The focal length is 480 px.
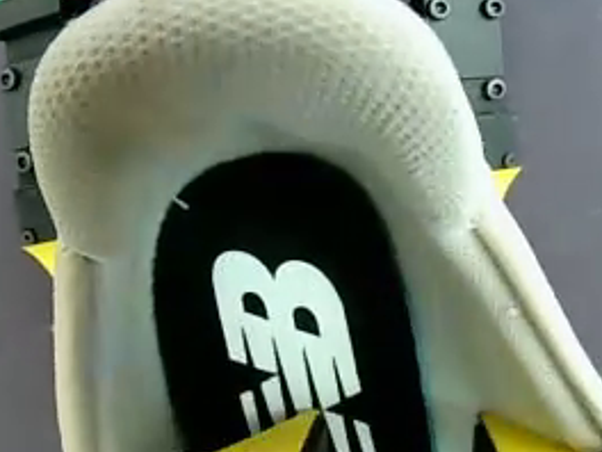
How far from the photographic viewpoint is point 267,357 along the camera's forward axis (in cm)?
10.8

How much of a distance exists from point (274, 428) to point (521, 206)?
0.113 meters

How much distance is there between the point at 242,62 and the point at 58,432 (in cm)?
13.7

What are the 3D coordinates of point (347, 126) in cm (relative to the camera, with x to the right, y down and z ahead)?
(0.7, -1.6, 7.5)

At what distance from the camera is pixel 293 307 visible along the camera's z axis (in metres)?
0.109

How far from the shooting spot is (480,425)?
9.3cm

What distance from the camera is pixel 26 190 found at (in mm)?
102

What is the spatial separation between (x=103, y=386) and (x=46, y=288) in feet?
0.264

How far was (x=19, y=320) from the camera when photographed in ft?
0.466

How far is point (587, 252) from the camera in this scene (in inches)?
6.10

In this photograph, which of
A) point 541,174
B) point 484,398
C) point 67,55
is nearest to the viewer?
point 67,55

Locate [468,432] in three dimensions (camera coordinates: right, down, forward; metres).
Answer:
(0.037, 0.048, 0.099)

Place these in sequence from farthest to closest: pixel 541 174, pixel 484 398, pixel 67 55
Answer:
pixel 541 174, pixel 484 398, pixel 67 55

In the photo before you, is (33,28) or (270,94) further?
(33,28)

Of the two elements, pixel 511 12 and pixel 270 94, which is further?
pixel 511 12

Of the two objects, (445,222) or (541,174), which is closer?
(445,222)

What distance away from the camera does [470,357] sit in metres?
0.091

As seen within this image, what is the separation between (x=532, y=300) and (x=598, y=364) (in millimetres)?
104

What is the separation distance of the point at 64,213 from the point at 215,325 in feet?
0.145

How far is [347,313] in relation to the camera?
109 mm

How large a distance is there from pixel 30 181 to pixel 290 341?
73mm

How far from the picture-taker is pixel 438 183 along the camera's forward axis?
0.252 ft

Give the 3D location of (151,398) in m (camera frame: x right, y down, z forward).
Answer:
(-0.033, 0.036, 0.095)
